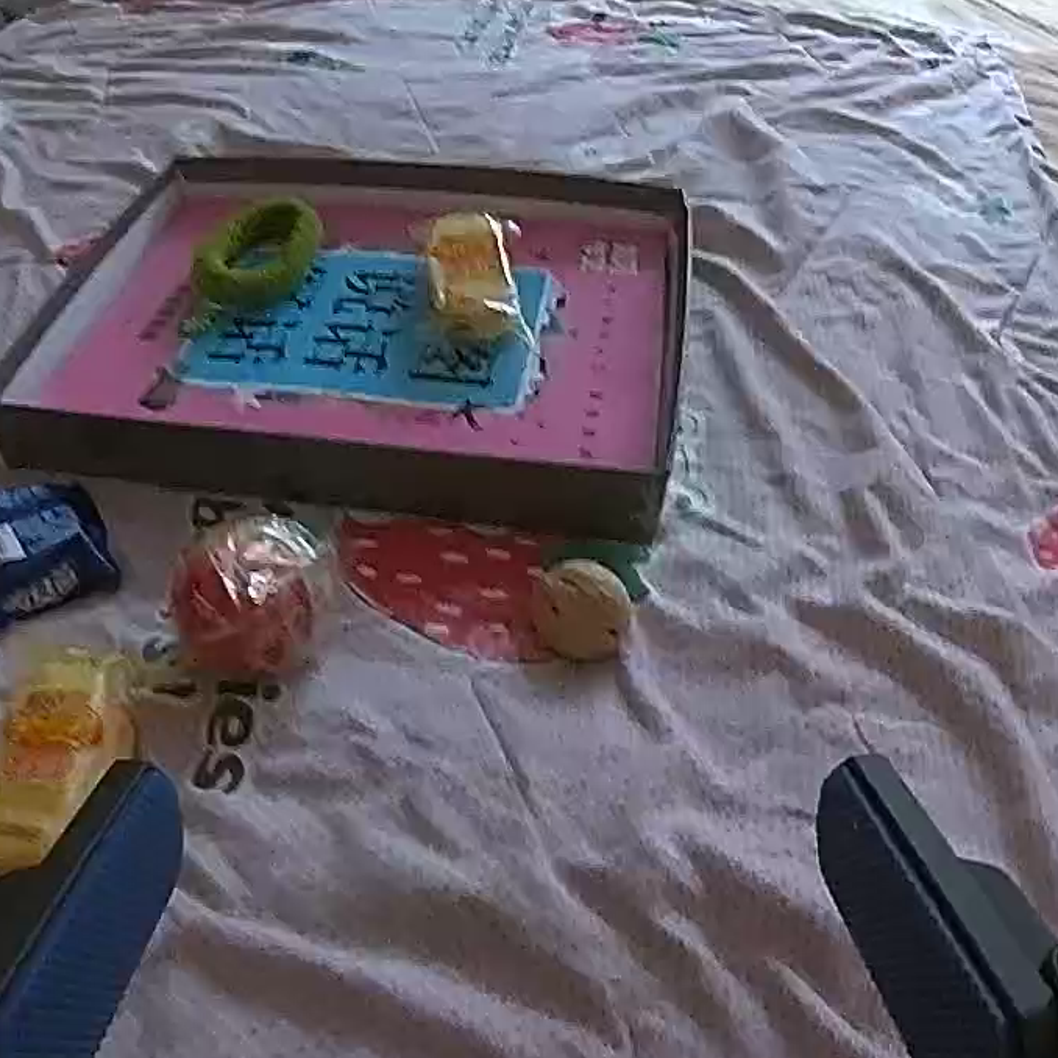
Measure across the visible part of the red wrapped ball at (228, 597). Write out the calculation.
Real size ≈ 4.8 cm
Endpoints: (171, 589), (318, 611)
Size in pixels = sqrt((318 - 171)^2 + (611 - 589)^2) = 149 px
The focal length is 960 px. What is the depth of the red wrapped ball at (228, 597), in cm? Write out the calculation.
Depth = focal length * real size / size in pixels = 960 * 4.8 / 149 = 30.9 cm
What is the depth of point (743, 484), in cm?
39.0
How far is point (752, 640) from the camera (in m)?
0.33
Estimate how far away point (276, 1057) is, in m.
0.22
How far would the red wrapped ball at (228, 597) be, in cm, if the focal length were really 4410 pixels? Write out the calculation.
Depth = focal length * real size / size in pixels = 4410 * 4.8 / 149 = 142.1 cm
